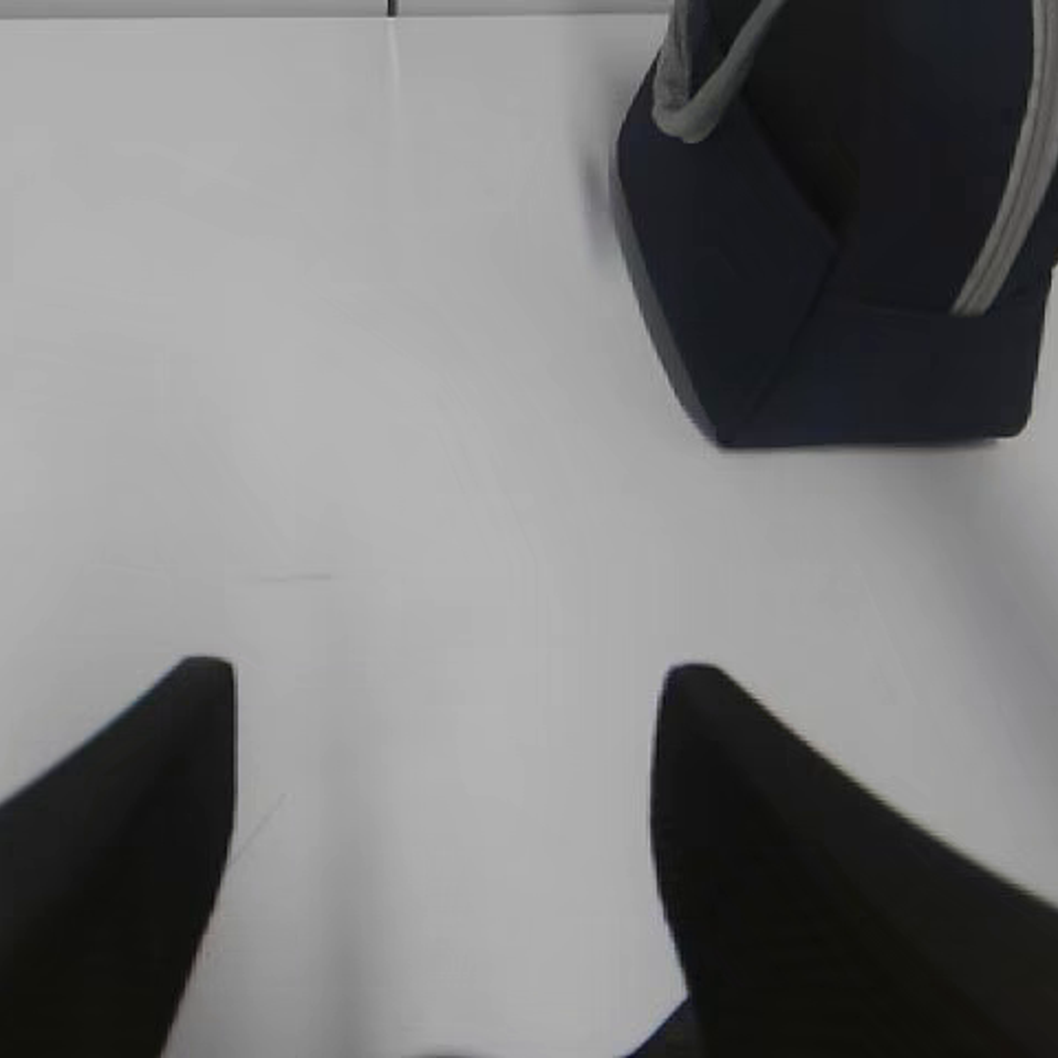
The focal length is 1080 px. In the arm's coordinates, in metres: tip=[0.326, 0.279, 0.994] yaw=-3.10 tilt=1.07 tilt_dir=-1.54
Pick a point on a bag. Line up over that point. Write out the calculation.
Bag: at (860, 181)
Spot straight below the gripper: below the picture
Gap right in the picture ≈ 0.152 m
Gap up in the picture ≈ 0.290 m
Picture right, in the arm's axes = (cos(yaw), sin(yaw)) = (cos(-3.10), sin(-3.10)) = (-0.999, -0.042)
Picture up, in the arm's axes = (-sin(yaw), cos(yaw)) = (0.042, -0.999)
Move = gap right * picture right + gap up * picture up = 0.152 * (-0.999, -0.042) + 0.290 * (0.042, -0.999) = (-0.140, -0.296) m
New position = tip + move = (0.326, 0.279) + (-0.140, -0.296) = (0.186, -0.017) m
Distance to move = sqrt((-0.140)^2 + (-0.296)^2) = 0.327 m
Already lined up (within 0.02 m)? 0.327 >= 0.02, so no
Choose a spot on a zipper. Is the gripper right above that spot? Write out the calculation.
Zipper: at (1045, 87)
Spot straight below the gripper: below the picture
Gap right in the picture ≈ 0.193 m
Gap up in the picture ≈ 0.275 m
Picture right, in the arm's axes = (cos(yaw), sin(yaw)) = (cos(-3.10), sin(-3.10)) = (-0.999, -0.042)
Picture up, in the arm's axes = (-sin(yaw), cos(yaw)) = (0.042, -0.999)
Move = gap right * picture right + gap up * picture up = 0.193 * (-0.999, -0.042) + 0.275 * (0.042, -0.999) = (-0.181, -0.283) m
New position = tip + move = (0.326, 0.279) + (-0.181, -0.283) = (0.145, -0.004) m
Distance to move = sqrt((-0.181)^2 + (-0.283)^2) = 0.336 m
Lined up (within 0.02 m)? 0.336 >= 0.02, so no
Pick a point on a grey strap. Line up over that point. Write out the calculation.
Grey strap: at (684, 115)
Spot straight below the gripper: below the picture
Gap right in the picture ≈ 0.107 m
Gap up in the picture ≈ 0.386 m
Picture right, in the arm's axes = (cos(yaw), sin(yaw)) = (cos(-3.10), sin(-3.10)) = (-0.999, -0.042)
Picture up, in the arm's axes = (-sin(yaw), cos(yaw)) = (0.042, -0.999)
Move = gap right * picture right + gap up * picture up = 0.107 * (-0.999, -0.042) + 0.386 * (0.042, -0.999) = (-0.091, -0.390) m
New position = tip + move = (0.326, 0.279) + (-0.091, -0.390) = (0.235, -0.111) m
Distance to move = sqrt((-0.091)^2 + (-0.390)^2) = 0.400 m
Already lined up (within 0.02 m)? 0.400 >= 0.02, so no
